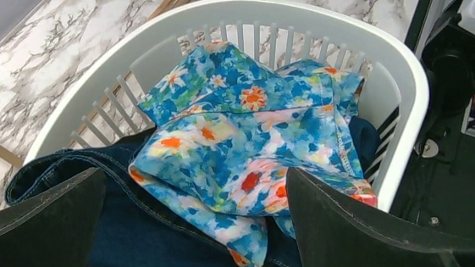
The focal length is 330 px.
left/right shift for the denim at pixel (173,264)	2.5 cm left
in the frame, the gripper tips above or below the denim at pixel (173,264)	above
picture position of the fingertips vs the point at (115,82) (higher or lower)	lower
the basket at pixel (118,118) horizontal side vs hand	left
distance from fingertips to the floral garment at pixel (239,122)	19.1 cm
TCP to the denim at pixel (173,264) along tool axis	2.3 cm
